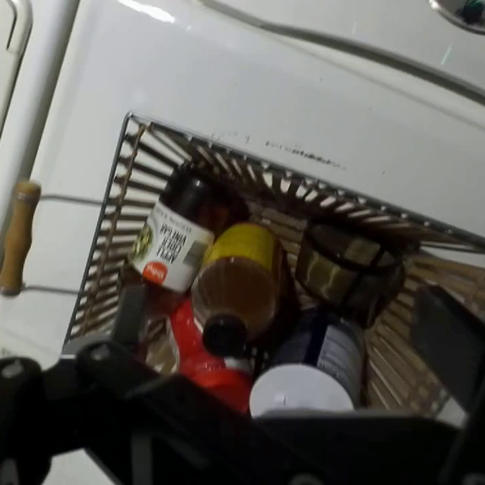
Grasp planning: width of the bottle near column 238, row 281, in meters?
Looks like 0.066 meters.
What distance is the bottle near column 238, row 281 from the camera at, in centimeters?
I'd say 36.9 centimeters.
